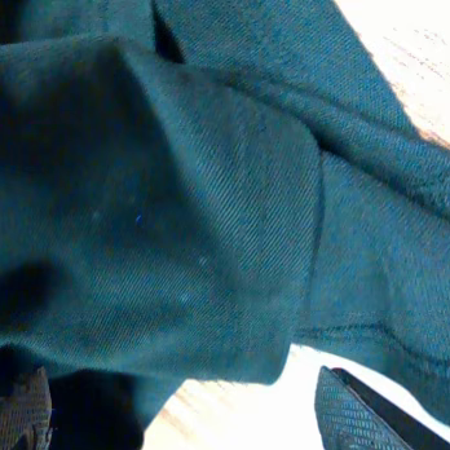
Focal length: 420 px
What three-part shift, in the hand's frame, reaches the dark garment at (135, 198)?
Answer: Left 16 mm, then up 31 mm, then forward 38 mm.
